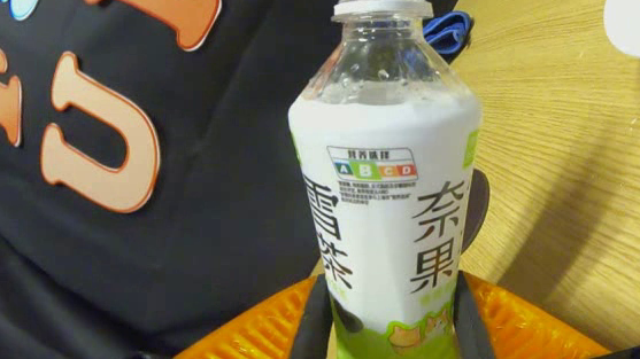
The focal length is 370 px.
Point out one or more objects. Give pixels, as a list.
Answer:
- uncapped water bottle (386,210)

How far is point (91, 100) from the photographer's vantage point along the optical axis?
1.904 feet

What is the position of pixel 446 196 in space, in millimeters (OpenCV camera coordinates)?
(33, 6, 93)

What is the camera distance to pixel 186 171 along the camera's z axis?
24.80 inches

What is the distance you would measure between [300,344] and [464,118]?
0.088 metres

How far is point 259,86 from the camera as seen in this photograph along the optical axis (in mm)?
566

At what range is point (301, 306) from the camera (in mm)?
126

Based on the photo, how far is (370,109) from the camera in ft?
0.267

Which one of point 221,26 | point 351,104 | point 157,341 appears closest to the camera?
point 351,104

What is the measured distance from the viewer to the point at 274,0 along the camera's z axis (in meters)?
0.512

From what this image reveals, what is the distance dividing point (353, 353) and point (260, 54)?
1.707 ft

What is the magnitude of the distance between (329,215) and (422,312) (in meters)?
0.051

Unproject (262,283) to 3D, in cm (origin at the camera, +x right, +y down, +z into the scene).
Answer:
(-12.4, 24.6, 73.0)

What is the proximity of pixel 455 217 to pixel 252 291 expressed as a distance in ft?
2.339

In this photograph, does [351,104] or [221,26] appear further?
[221,26]

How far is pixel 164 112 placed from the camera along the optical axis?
0.587 meters

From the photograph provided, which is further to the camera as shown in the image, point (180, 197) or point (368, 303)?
point (180, 197)

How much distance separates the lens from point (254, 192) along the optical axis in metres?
0.643
